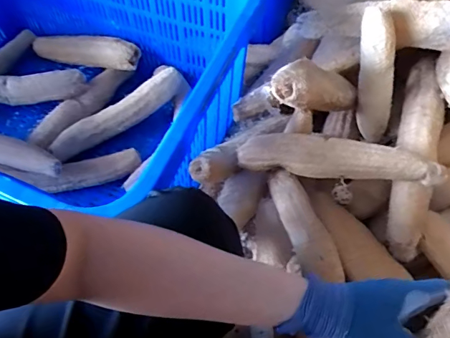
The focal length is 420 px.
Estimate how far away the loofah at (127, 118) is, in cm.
96.9
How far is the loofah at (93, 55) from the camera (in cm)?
107.5
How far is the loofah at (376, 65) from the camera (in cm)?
81.6
